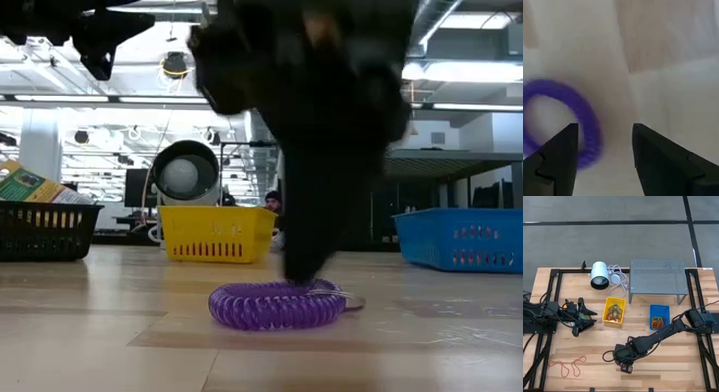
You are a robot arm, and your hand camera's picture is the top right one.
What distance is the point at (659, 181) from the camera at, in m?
About 0.079m from the camera.

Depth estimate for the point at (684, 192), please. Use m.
That's 0.065m.

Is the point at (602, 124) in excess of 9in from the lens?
No

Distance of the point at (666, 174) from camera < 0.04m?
No

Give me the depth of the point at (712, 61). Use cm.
It's roughly 11.9cm from the lens.

